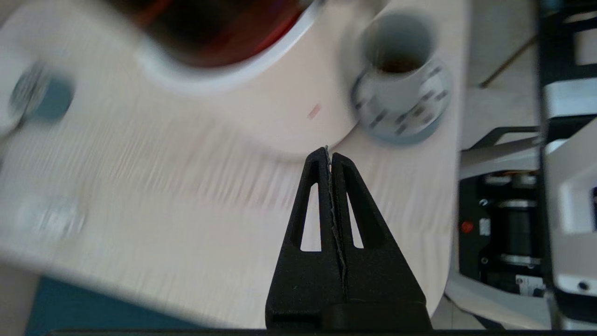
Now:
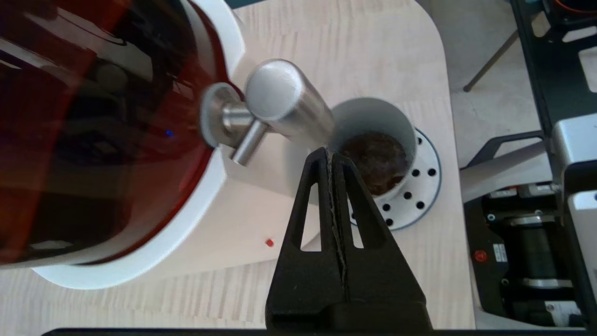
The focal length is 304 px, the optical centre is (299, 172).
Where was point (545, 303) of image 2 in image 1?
[516, 276]
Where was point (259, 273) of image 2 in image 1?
[285, 172]
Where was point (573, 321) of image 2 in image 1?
[537, 294]
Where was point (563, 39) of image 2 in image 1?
[564, 21]
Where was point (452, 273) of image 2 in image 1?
[441, 183]
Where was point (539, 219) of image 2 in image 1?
[525, 204]
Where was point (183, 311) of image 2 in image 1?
[215, 198]
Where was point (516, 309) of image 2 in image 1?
[489, 277]
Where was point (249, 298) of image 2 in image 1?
[274, 191]
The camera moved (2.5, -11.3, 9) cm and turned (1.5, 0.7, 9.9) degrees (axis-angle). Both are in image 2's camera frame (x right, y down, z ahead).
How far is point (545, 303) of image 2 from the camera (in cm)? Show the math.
Same point in image 1: (516, 276)
Lens distortion: small
Corrected for the turn = (516, 276) rotated by (-1.5, -0.7, -9.9) degrees = (527, 245)
Parallax in y = 245 - 303 = -58 px
Pixels from centre = 245 - 172 = 73 px
Depth = (focal length * move down - pixels from centre * move ahead) / parallax = (304 * (-11.3) - 73 * 9) / (-58) = (-3435.2 - 657) / (-58) = -4092.2 / (-58) = 70.6 cm
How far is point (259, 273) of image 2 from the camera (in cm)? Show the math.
Same point in image 1: (285, 172)
Lens distortion: small
Corrected for the turn = (285, 172) rotated by (-1.5, -0.7, -9.9) degrees = (282, 183)
Parallax in y = 183 - 273 = -90 px
Pixels from centre = 183 - 172 = 11 px
Depth = (focal length * move down - pixels from centre * move ahead) / parallax = (304 * (-11.3) - 11 * 9) / (-90) = (-3435.2 - 99) / (-90) = -3534.2 / (-90) = 39.3 cm
